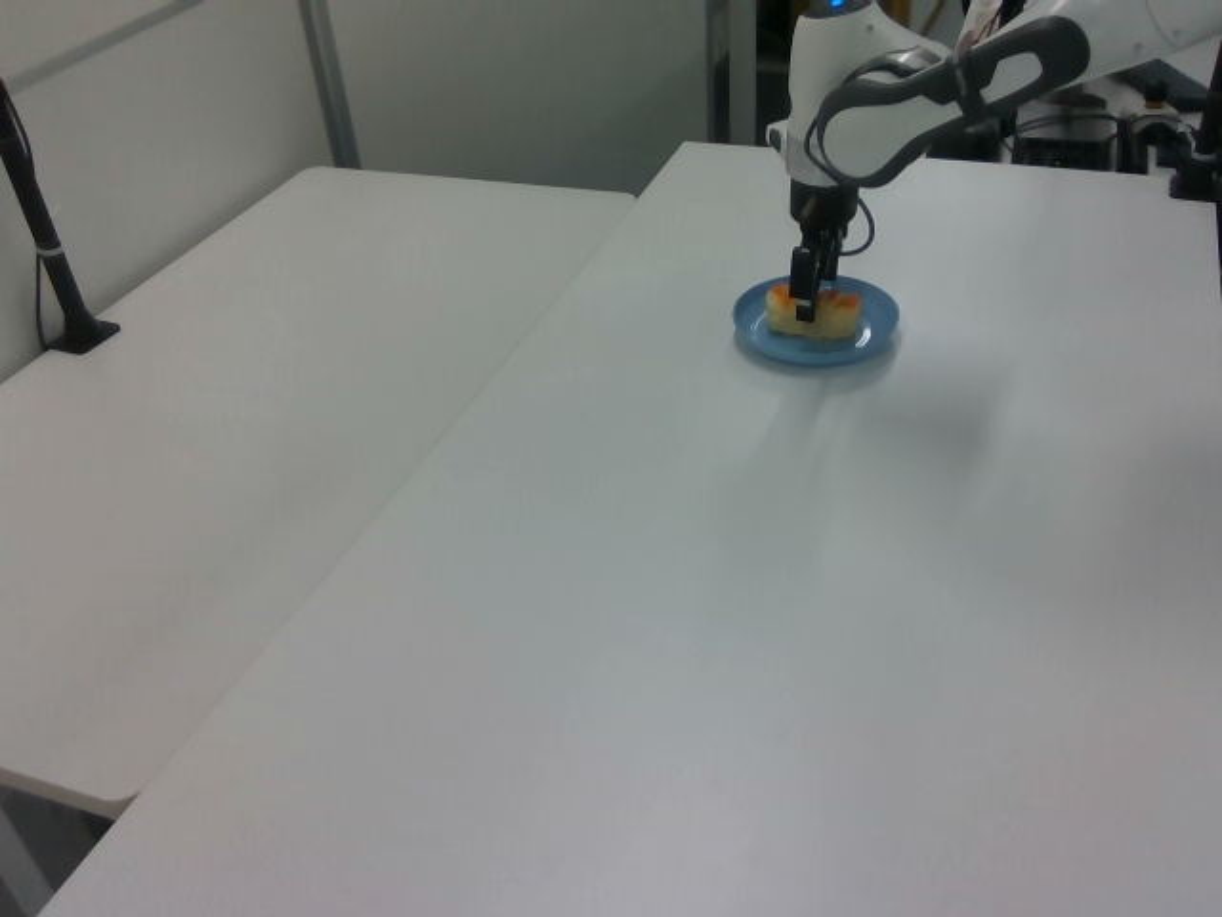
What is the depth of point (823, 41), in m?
1.14
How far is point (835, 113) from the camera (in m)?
1.09
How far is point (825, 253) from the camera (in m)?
1.31
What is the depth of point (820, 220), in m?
1.28
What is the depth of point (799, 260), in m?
1.28
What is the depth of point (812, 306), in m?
1.34
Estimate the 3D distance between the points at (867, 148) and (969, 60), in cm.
11.7
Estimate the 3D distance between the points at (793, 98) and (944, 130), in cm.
20.9
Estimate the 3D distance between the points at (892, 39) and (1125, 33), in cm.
23.9
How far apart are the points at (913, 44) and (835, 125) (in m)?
0.13
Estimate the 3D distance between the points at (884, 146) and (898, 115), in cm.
3.0
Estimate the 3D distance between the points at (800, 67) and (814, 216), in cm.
16.7
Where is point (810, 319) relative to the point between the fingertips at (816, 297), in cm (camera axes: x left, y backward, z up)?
1.3, 3.7, -3.2
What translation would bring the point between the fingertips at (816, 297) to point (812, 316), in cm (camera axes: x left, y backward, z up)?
1.2, 4.1, -2.8
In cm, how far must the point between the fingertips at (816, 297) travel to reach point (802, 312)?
5.6
